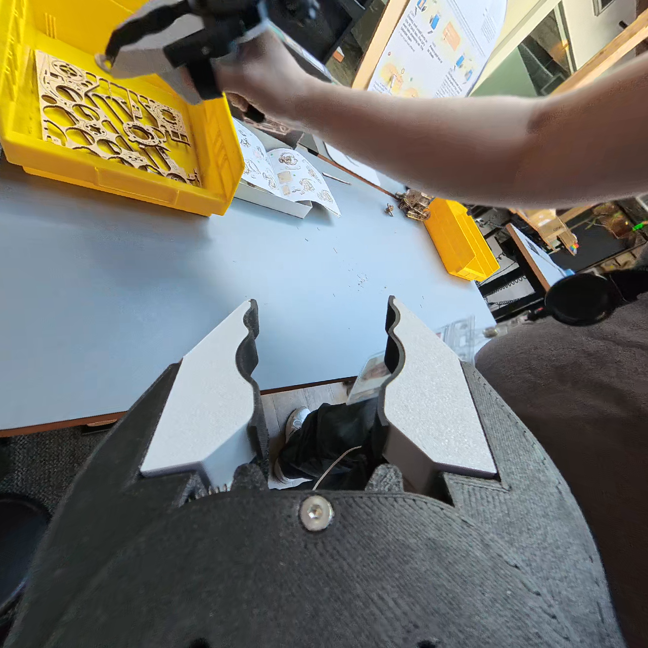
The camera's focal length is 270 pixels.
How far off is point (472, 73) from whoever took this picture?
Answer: About 70.2 centimetres
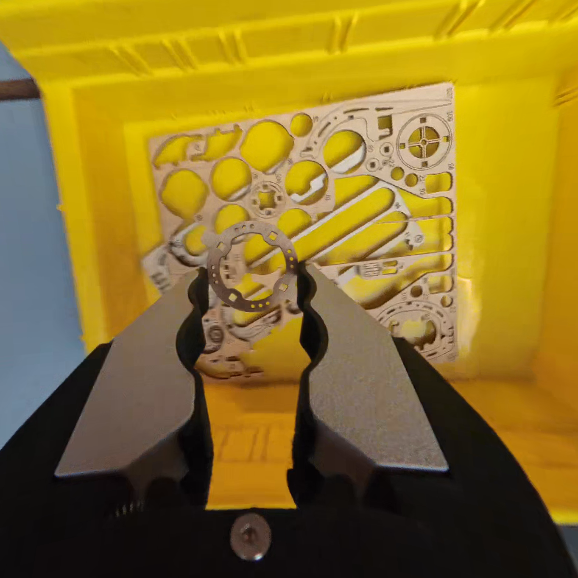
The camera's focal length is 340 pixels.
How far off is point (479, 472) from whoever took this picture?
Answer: About 6.5 centimetres
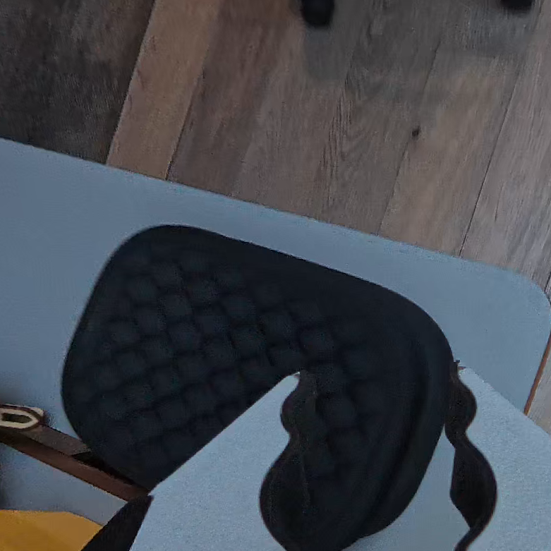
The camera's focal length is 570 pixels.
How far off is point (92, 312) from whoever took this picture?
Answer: About 31.4 centimetres
